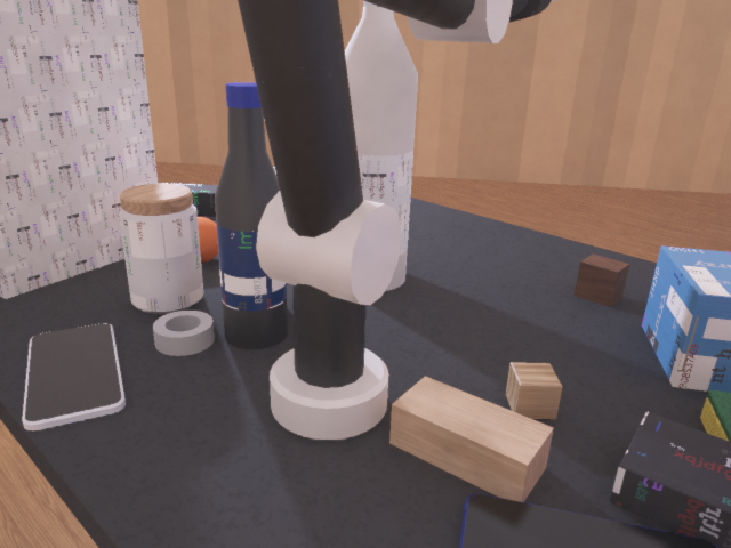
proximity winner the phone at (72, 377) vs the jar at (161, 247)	phone
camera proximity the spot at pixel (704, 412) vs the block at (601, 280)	spot at pixel (704, 412)
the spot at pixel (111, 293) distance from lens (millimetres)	637
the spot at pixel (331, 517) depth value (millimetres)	359
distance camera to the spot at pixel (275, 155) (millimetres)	352
